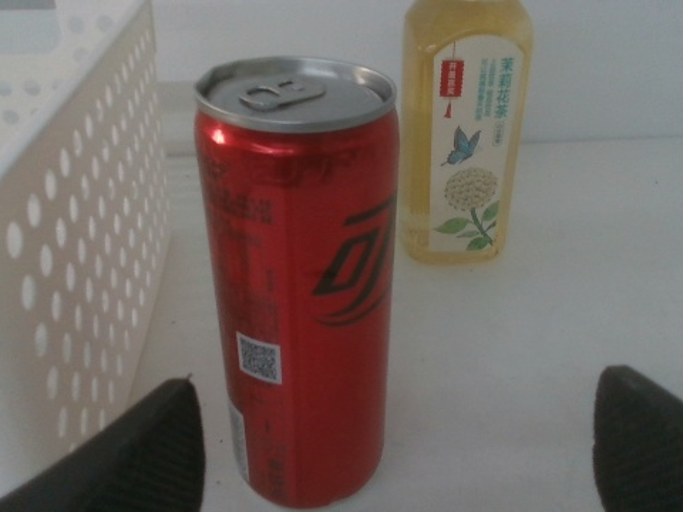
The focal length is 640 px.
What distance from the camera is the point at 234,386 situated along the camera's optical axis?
0.211m

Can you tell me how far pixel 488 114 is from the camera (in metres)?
0.307

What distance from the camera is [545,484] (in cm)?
24.6

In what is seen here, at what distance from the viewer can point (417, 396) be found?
0.289 metres

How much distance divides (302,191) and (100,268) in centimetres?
11.2

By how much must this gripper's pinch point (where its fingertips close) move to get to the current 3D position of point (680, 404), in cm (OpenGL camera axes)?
(4.1, 0.6, 2.2)

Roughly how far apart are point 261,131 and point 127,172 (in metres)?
0.146

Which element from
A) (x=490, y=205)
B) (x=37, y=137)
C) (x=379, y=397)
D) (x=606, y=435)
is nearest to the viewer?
(x=606, y=435)

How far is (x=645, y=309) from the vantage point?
1.093ft

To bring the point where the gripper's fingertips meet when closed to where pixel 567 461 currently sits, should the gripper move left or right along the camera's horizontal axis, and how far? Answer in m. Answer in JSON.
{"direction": "right", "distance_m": 0.079}

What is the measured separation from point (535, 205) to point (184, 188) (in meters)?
0.252

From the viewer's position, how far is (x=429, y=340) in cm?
32.1

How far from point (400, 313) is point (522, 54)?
143 millimetres

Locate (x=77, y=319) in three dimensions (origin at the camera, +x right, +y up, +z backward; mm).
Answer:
(-84, -20, -212)

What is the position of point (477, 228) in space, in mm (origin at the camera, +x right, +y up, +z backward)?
(75, 15, -353)

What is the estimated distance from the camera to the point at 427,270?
0.376 m

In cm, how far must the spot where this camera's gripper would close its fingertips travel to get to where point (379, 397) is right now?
10.7

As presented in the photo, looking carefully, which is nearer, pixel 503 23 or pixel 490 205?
pixel 503 23

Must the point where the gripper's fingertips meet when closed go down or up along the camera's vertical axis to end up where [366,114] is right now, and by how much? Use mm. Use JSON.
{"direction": "up", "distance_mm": 64}

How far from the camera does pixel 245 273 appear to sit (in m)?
0.177

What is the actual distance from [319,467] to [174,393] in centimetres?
12.4

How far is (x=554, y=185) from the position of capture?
465 millimetres

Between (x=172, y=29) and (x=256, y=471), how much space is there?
350 millimetres

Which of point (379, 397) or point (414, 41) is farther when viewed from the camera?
point (414, 41)

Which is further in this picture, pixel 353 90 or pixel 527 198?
pixel 527 198

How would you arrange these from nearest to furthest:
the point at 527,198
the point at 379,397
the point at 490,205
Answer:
the point at 379,397, the point at 490,205, the point at 527,198

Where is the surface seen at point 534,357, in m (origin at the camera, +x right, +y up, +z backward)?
(0.093, -0.049, -0.306)
